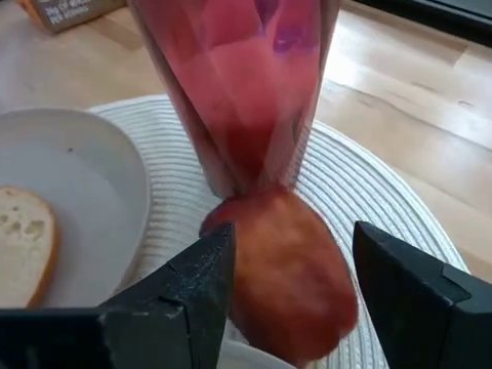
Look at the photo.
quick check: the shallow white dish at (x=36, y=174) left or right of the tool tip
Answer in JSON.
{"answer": "left"}
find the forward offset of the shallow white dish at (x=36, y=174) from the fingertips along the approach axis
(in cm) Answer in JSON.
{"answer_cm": 10.4}
